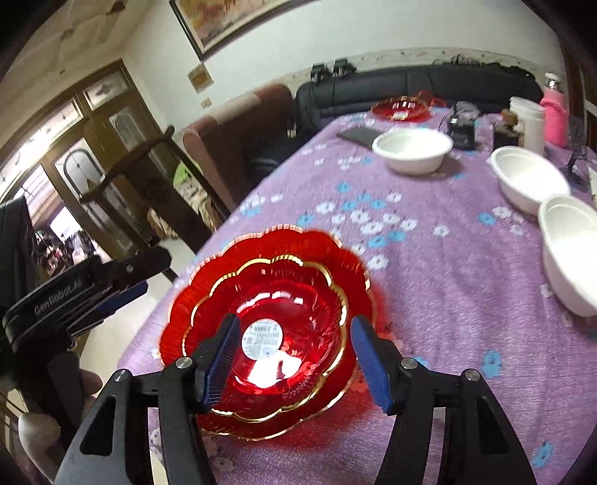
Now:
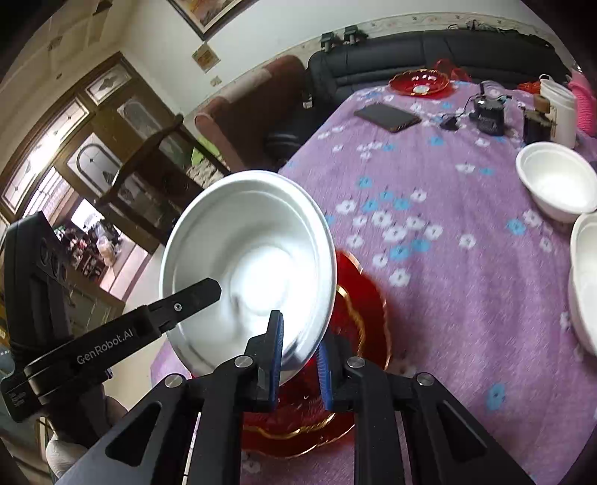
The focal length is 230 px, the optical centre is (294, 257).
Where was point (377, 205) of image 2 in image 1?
[355, 205]
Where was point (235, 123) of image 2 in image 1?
[221, 144]
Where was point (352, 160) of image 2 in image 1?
[332, 171]
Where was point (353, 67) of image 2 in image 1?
[338, 98]
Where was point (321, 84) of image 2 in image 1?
[306, 112]
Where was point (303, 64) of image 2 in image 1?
[292, 94]
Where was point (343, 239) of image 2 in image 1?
hidden
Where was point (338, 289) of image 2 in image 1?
[321, 269]
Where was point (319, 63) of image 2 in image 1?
[306, 93]
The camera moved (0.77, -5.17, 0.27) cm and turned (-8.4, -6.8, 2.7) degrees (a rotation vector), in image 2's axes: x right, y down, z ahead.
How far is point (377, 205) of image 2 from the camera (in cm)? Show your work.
Match in image 1: (355, 205)
Lens distortion: small
Without the rotation = (355, 205) rotated by (8.4, 6.8, -2.7) degrees = (385, 161)
Disparity in y = 161 − 205 = -44 px
Pixels from centre = 161 − 257 = -96 px
Depth = (focal length × move down − pixels from centre × move ahead) ÷ disparity = (230 × (-5.17) − (-96) × 0.27) ÷ (-44) = (-1189.1 − (-25.92)) ÷ (-44) = -1163.18 ÷ (-44) = 26.4 cm
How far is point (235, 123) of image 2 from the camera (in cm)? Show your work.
Match in image 1: (221, 144)
Lens distortion: too large to triangulate
Estimated depth ≈ 112.4 cm
